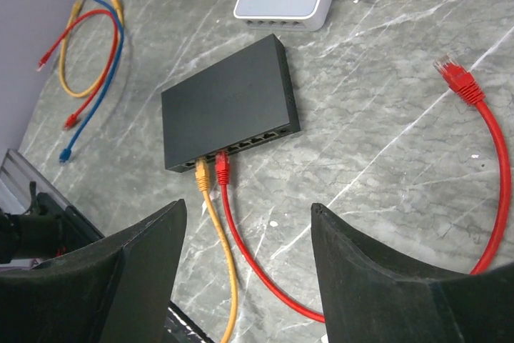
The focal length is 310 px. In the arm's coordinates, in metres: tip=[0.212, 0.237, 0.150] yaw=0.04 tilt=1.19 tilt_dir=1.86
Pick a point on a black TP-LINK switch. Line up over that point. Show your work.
Black TP-LINK switch: pixel (228, 107)
Going straight down, the gripper lands at: (339, 226)
Gap right in the image ≈ -0.097 m
Gap up in the image ≈ 0.122 m
Image right, in the arm's axes = (cos(yaw), sin(yaw)) = (cos(0.04), sin(0.04)) = (0.999, 0.040)
Image up, in the arm's axes = (-sin(yaw), cos(yaw)) = (-0.040, 0.999)
Move = gap right * image right + gap up * image up = -0.097 * (0.999, 0.040) + 0.122 * (-0.040, 0.999) = (-0.102, 0.118) m
Target = tip + move = (0.212, 0.237) + (-0.102, 0.118) = (0.110, 0.355) m
Length of the move = sqrt((-0.102)^2 + 0.118^2) = 0.156 m
Lined up before moving (within 0.02 m)? 0.156 >= 0.02, so no
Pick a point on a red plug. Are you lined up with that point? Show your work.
Red plug: pixel (460, 78)
Going straight down, the gripper lands at: (339, 226)
Gap right in the image ≈ 0.102 m
Gap up in the image ≈ 0.100 m
Image right, in the arm's axes = (cos(yaw), sin(yaw)) = (cos(0.04), sin(0.04)) = (0.999, 0.040)
Image up, in the arm's axes = (-sin(yaw), cos(yaw)) = (-0.040, 0.999)
Move = gap right * image right + gap up * image up = 0.102 * (0.999, 0.040) + 0.100 * (-0.040, 0.999) = (0.098, 0.104) m
Target = tip + move = (0.212, 0.237) + (0.098, 0.104) = (0.310, 0.341) m
Length of the move = sqrt(0.098^2 + 0.104^2) = 0.143 m
Lined up (within 0.02 m)? 0.143 >= 0.02, so no
